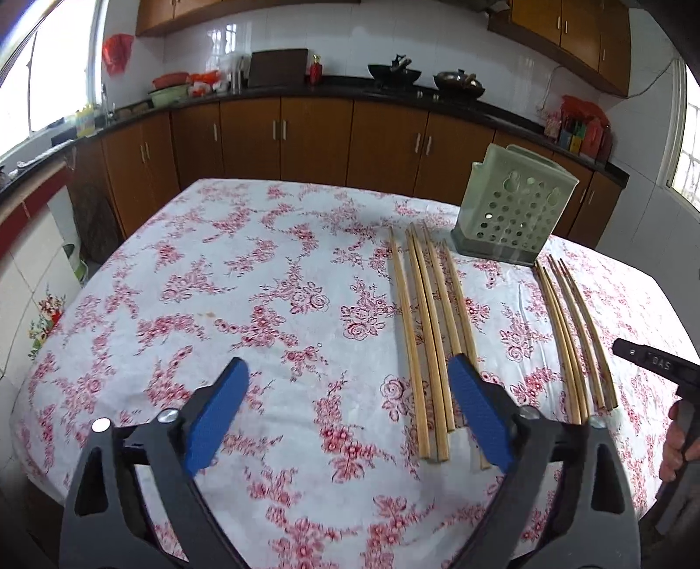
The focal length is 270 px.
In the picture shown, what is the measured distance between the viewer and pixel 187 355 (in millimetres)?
181

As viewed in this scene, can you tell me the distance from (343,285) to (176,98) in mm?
2148

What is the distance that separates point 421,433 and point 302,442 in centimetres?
7.7

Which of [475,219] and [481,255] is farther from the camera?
[481,255]

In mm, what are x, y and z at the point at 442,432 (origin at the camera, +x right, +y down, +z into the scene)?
(63, 100, 155)

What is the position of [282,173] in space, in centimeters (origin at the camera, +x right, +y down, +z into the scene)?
(-38.6, -64.4, 144.5)

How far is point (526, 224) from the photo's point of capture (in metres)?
0.283

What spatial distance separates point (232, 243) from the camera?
11.51 inches

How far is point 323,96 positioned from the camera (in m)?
1.130

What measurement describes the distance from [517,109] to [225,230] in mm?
2181

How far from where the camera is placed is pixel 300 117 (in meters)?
1.212

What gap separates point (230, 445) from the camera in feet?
0.452

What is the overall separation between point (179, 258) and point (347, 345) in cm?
21.1

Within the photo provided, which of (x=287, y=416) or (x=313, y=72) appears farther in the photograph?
(x=313, y=72)

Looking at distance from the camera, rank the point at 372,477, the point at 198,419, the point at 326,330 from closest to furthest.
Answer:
the point at 198,419, the point at 372,477, the point at 326,330

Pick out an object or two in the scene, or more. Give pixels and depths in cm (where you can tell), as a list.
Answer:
- table [262, 272]: 26.1 cm
- dark countertop [350, 86]
- window [57, 79]
- white tiled wall [393, 34]

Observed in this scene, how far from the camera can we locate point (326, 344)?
0.682ft

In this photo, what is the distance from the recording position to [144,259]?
252 millimetres
